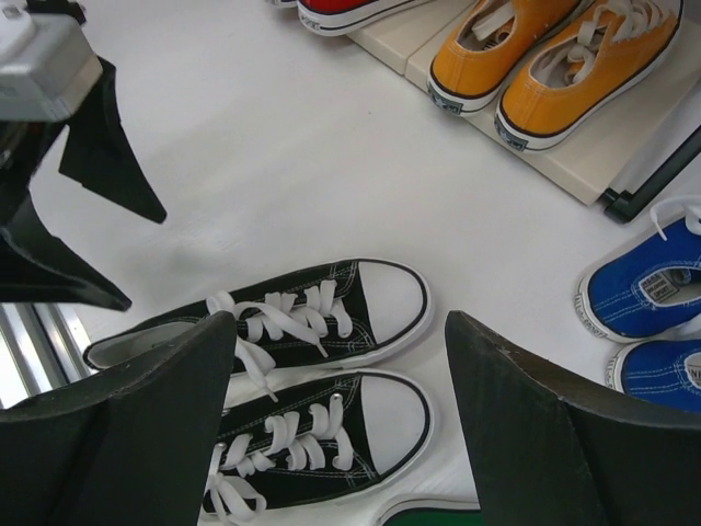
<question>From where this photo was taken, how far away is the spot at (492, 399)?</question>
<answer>approximately 104mm</answer>
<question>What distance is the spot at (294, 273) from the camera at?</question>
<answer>approximately 354mm</answer>
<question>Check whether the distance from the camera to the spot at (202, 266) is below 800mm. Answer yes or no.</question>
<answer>yes</answer>
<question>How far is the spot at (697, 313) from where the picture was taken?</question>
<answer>approximately 312mm</answer>
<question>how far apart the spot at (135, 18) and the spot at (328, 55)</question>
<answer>approximately 236mm</answer>
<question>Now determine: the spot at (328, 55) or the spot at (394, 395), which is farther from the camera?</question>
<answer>the spot at (328, 55)</answer>
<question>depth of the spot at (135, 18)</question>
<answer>approximately 497mm</answer>
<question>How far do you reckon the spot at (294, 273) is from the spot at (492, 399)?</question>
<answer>approximately 264mm</answer>
